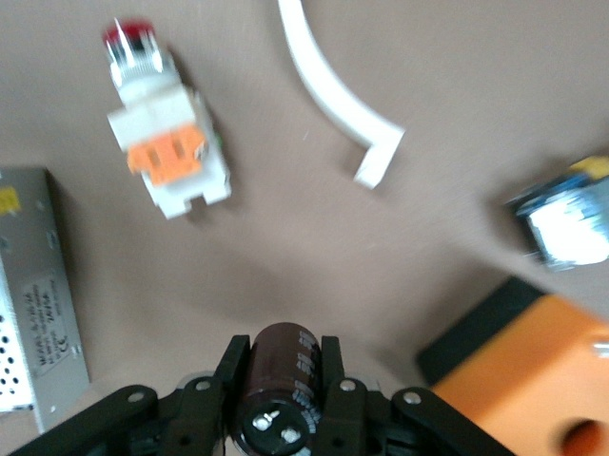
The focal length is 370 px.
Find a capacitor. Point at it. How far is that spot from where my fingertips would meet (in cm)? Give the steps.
Where the fingertips would meet: at (284, 371), depth ~ 16.4 cm
Capacitor: at (278, 415), depth ~ 10.6 cm
Forward = object depth - fingertip depth = 10.6 - 16.4 = -5.8 cm
Right of the fingertips ~ 0.2 cm
Down from the fingertips ~ -0.9 cm
Total distance = sqrt(forward**2 + right**2 + down**2) = sqrt((-5.8)**2 + 0.2**2 + (-0.9)**2) = 5.9 cm
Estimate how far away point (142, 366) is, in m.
0.206
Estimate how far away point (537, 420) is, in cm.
14.9
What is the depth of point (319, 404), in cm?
11.0
